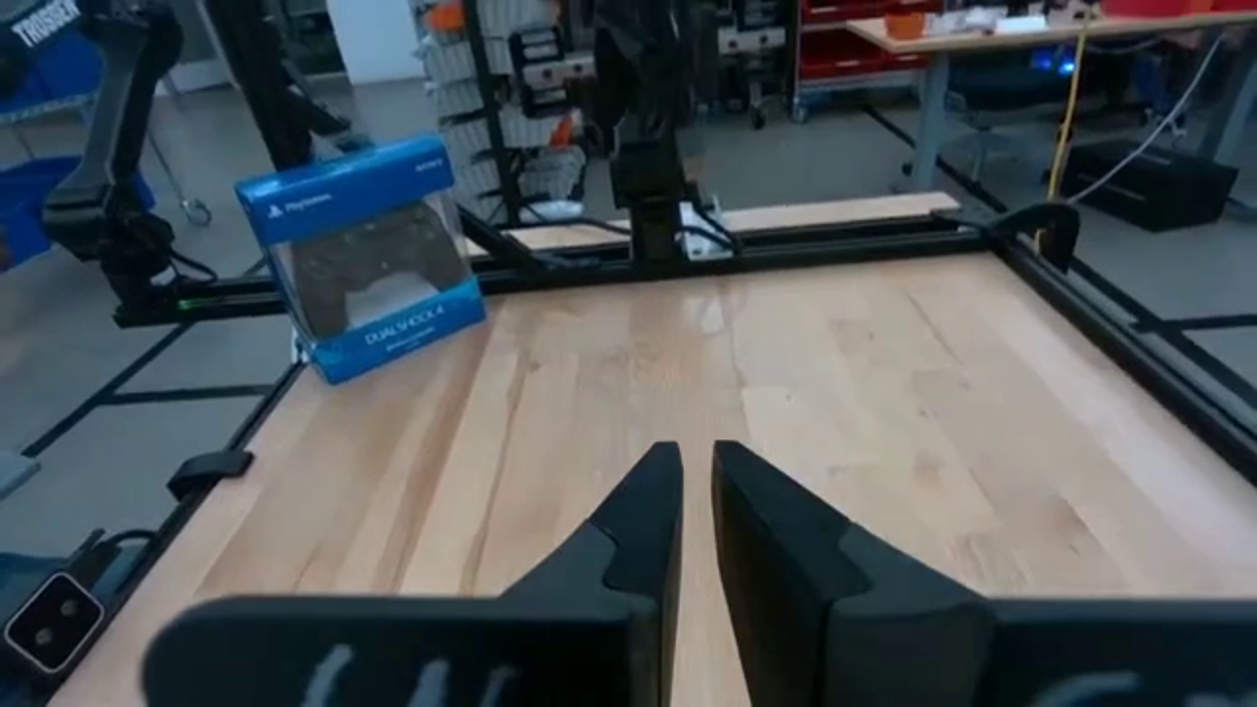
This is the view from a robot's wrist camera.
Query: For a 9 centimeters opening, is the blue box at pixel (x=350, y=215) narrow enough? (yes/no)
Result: no
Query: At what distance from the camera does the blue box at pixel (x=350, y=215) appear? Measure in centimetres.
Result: 53.7 centimeters
